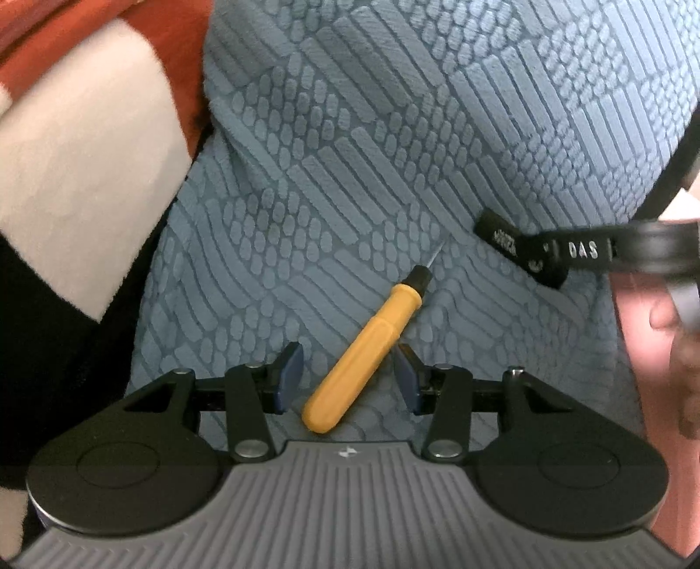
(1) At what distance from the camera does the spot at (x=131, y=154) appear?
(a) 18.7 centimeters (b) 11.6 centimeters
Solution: b
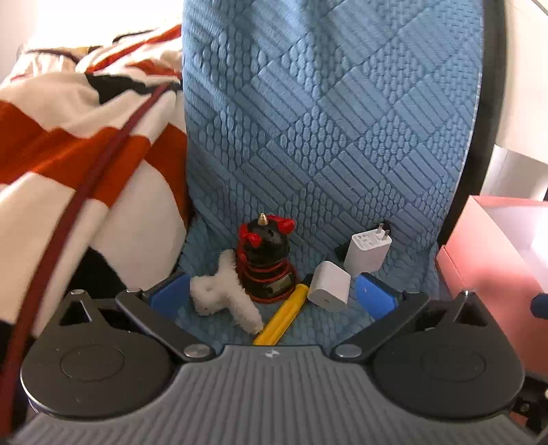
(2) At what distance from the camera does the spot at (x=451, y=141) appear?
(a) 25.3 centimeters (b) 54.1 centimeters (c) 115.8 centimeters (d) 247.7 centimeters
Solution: a
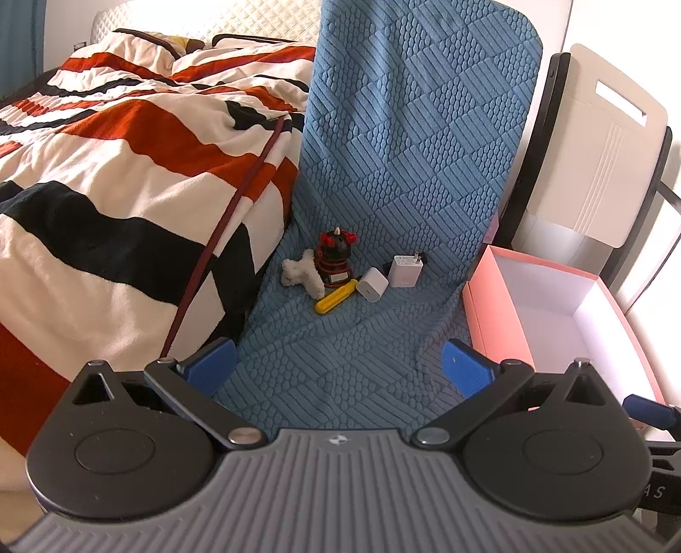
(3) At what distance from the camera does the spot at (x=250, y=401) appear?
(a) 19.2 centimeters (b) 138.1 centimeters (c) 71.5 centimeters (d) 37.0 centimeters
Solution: d
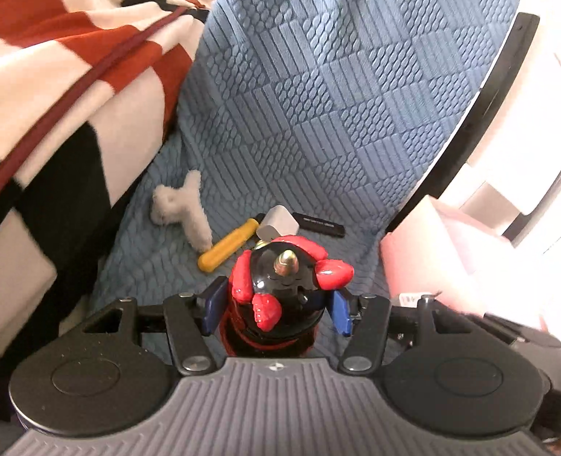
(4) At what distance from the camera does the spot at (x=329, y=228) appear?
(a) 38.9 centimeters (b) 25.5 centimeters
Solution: a
